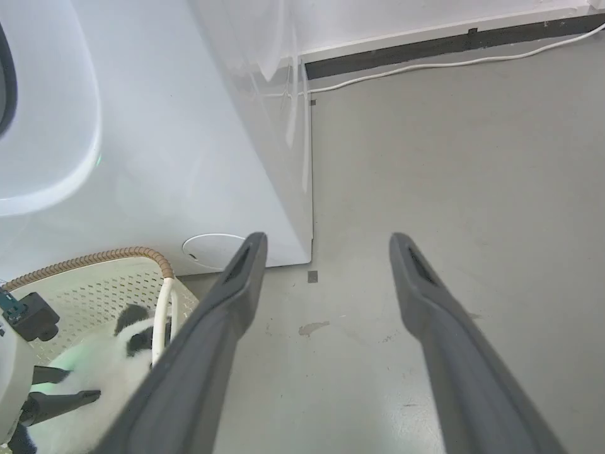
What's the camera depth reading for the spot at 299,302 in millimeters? 497
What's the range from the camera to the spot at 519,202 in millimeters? 503
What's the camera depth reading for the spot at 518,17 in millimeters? 656
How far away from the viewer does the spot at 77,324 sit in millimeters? 501
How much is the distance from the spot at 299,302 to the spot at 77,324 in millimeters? 359
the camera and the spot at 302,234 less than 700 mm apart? yes
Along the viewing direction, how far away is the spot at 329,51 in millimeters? 740
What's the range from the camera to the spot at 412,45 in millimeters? 711
